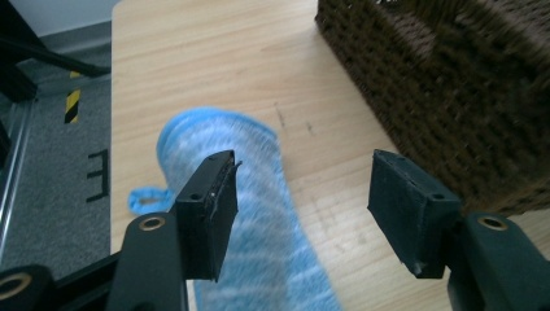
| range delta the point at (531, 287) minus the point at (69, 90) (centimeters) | -112.7 |
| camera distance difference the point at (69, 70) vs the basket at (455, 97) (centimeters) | 99.7 |
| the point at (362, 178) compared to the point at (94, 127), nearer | point at (362, 178) |
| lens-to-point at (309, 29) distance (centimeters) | 32.0 |
